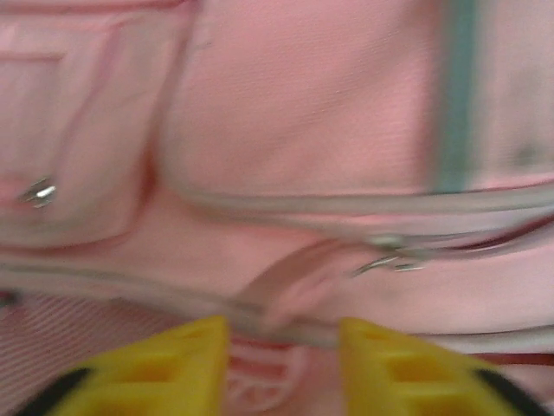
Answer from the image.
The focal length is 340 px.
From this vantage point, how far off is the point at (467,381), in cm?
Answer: 6.1 cm.
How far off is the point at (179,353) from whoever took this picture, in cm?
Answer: 7.1 cm.
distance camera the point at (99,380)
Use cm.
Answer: 6.0 cm.
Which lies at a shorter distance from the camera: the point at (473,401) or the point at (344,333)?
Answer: The point at (473,401).
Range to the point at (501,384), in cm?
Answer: 6.1 cm.
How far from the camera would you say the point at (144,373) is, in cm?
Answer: 7.2 cm.
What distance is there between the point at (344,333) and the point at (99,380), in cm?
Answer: 5.6 cm.
